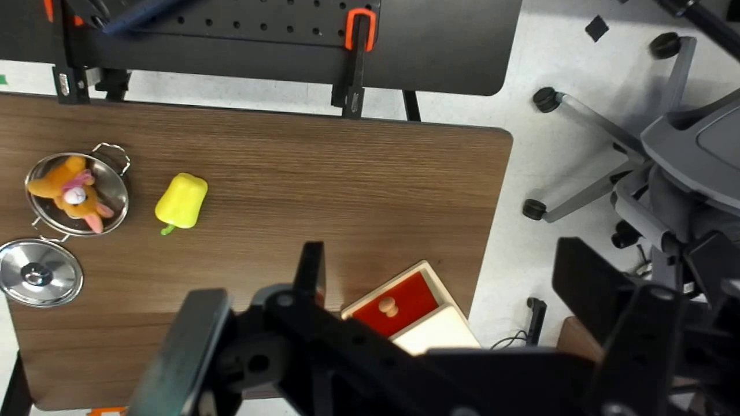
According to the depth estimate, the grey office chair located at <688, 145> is 89.8 cm from the camera.
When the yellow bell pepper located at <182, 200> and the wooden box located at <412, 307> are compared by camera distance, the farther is the wooden box.
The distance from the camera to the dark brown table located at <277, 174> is 51.0 cm.
